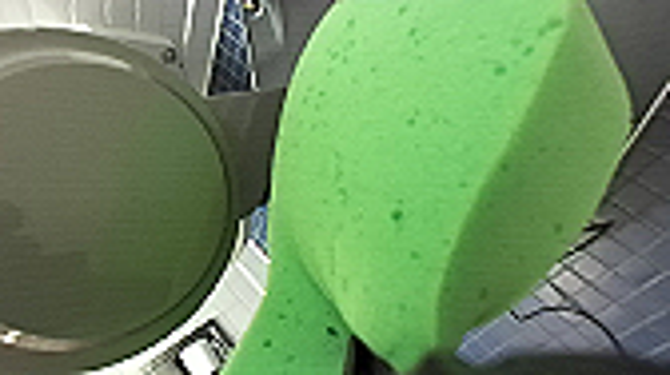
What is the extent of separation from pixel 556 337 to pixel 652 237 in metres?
0.295

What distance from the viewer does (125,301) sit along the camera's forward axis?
0.133 metres

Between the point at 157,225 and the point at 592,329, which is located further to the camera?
the point at 592,329

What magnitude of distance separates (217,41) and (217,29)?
0.124 feet

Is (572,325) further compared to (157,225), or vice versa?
(572,325)

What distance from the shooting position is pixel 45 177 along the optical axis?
0.114 metres

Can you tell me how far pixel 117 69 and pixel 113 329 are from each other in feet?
0.316

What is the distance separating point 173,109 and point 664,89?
1.447 ft

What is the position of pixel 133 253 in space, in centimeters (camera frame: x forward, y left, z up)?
(13.3, 7.4, -2.4)

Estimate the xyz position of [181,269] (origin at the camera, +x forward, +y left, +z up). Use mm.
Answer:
(149, 62, -34)

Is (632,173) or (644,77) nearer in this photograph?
(644,77)

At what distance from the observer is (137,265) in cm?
13.5

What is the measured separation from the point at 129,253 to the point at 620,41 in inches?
17.83

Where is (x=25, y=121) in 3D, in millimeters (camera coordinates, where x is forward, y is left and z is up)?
(110, 95, 22)

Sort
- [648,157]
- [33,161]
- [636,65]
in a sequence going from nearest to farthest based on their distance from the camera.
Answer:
[33,161], [636,65], [648,157]

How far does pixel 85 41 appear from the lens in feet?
0.408

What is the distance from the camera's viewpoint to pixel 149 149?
0.444ft

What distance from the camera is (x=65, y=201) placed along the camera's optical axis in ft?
0.386

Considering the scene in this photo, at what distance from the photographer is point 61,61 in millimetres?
115

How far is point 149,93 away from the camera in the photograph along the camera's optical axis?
0.135 m

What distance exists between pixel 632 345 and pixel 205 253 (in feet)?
2.966

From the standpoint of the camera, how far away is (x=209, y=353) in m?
1.094

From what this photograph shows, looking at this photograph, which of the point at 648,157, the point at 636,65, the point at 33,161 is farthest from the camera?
the point at 648,157
